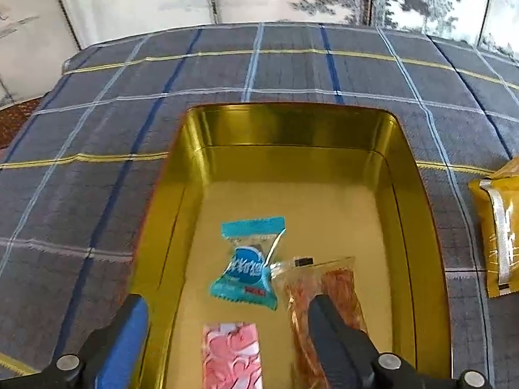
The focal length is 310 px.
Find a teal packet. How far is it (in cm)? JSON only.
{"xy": [244, 281], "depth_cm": 19.2}
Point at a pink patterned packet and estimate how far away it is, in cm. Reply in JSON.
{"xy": [233, 372], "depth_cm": 15.2}
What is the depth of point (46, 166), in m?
0.316
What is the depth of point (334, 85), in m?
0.330
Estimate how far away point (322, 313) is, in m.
0.093
